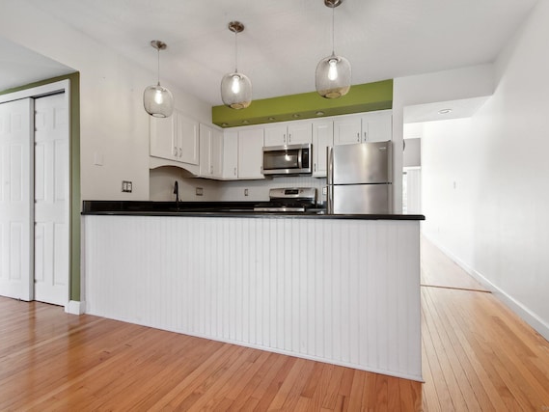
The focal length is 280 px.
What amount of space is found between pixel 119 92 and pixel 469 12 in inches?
121

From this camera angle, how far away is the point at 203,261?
200cm

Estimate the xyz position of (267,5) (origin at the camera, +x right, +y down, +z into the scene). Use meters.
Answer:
(-0.05, -1.46, 2.04)

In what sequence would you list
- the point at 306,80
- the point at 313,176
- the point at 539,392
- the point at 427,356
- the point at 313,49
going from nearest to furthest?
the point at 539,392, the point at 427,356, the point at 313,49, the point at 306,80, the point at 313,176

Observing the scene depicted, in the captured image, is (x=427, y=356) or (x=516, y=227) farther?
(x=516, y=227)

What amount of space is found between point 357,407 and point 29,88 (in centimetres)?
366

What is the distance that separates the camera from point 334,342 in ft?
5.37

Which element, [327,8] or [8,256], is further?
[8,256]

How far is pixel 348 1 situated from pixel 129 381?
9.14 ft

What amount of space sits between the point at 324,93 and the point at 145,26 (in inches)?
63.6

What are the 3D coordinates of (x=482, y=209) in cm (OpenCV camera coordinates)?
(246, 4, 321)

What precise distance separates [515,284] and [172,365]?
283cm

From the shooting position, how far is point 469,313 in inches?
93.9

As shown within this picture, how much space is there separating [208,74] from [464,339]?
134 inches

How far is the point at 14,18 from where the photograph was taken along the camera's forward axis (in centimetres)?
203

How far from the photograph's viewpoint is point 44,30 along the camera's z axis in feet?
7.17

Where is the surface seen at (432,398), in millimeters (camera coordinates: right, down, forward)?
(766, 932, 1325)

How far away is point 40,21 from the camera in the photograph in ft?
7.06

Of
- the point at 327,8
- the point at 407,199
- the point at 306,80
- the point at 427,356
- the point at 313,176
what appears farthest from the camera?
the point at 407,199

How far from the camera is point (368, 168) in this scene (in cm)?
319

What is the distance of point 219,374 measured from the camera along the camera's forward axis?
5.15 ft

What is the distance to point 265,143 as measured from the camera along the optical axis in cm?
412

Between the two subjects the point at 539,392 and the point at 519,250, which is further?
the point at 519,250
